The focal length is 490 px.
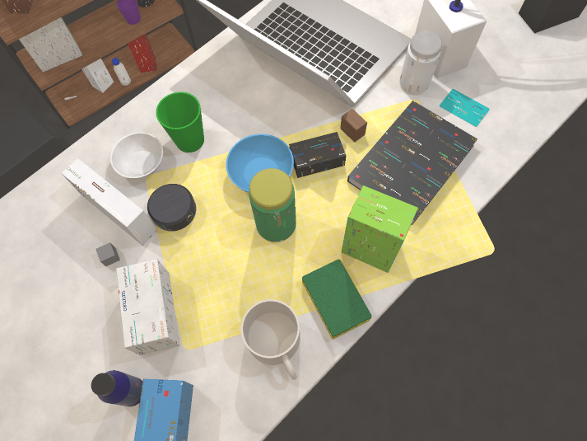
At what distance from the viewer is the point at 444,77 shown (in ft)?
3.411

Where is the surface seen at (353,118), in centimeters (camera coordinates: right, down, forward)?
(11.5, -19.6, 95.3)

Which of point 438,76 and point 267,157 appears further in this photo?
point 438,76

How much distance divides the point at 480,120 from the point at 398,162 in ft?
0.676

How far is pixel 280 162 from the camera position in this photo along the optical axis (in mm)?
957

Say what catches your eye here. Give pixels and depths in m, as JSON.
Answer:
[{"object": "jar", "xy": [273, 204], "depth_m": 0.764}, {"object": "sponge", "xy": [336, 298], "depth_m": 0.829}, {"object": "book", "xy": [413, 157], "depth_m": 0.938}, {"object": "box", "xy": [377, 228], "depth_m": 0.737}]

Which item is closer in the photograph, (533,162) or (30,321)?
(30,321)

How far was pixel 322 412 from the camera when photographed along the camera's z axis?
1611mm

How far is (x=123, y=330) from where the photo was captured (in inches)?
30.11

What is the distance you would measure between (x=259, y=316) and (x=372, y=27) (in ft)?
2.204

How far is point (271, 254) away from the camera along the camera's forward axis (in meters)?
0.892

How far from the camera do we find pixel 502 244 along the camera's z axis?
1831mm

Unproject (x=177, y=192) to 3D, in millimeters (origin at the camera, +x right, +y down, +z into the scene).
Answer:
(-214, -52, 908)

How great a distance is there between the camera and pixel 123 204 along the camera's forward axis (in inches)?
33.13

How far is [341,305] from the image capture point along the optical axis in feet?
2.705

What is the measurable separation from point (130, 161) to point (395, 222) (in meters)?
0.542

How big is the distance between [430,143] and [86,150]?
680 millimetres

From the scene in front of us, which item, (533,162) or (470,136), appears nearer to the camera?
(470,136)
